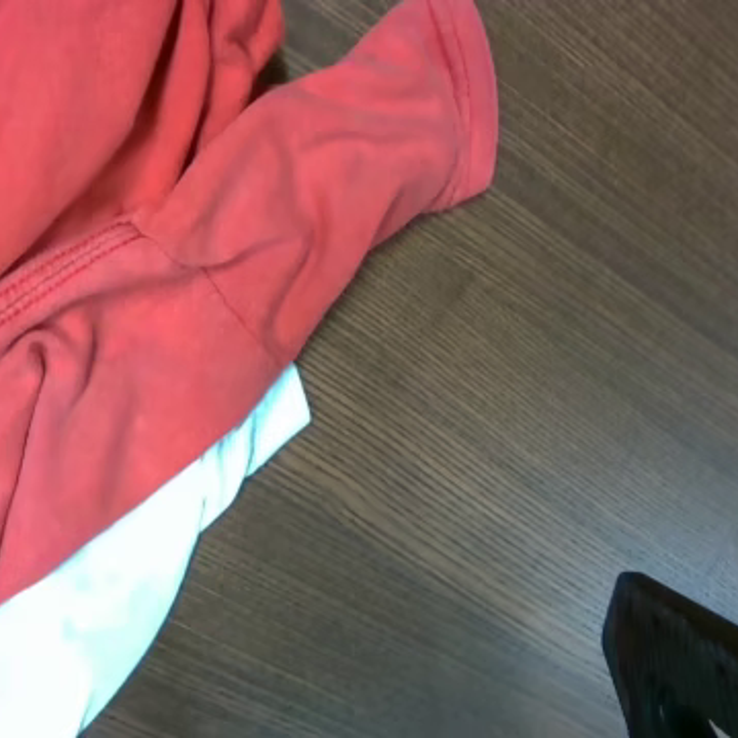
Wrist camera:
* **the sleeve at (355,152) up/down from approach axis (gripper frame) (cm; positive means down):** -4.2
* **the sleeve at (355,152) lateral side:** right
